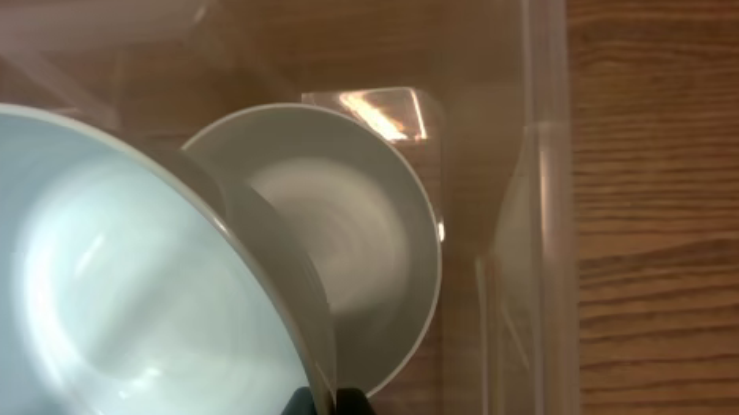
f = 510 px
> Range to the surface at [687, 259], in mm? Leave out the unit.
234
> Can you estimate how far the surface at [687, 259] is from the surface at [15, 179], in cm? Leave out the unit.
25.5
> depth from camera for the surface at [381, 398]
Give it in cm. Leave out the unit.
23.7
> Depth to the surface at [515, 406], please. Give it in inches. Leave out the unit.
9.1
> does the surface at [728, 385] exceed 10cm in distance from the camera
yes
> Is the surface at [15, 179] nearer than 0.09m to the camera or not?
no
